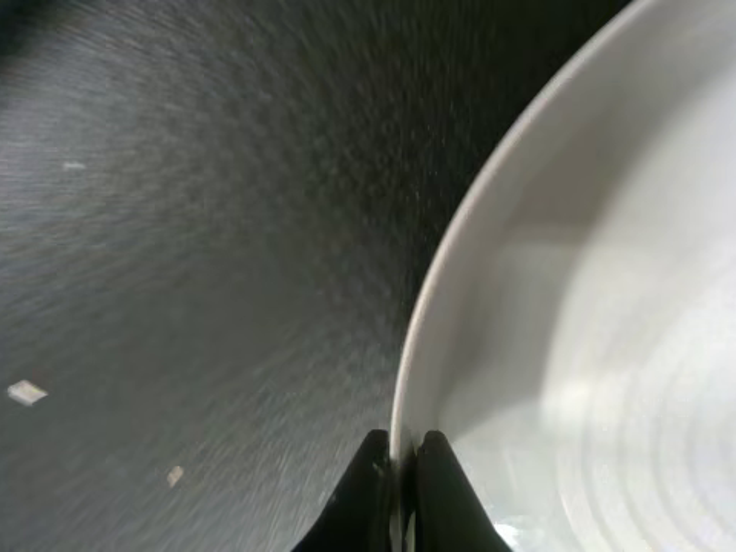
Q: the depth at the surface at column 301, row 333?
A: Approximately 120 mm.
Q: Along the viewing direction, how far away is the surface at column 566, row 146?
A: Approximately 99 mm.
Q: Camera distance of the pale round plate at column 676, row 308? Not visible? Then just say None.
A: Approximately 101 mm.
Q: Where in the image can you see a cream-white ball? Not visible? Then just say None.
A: None
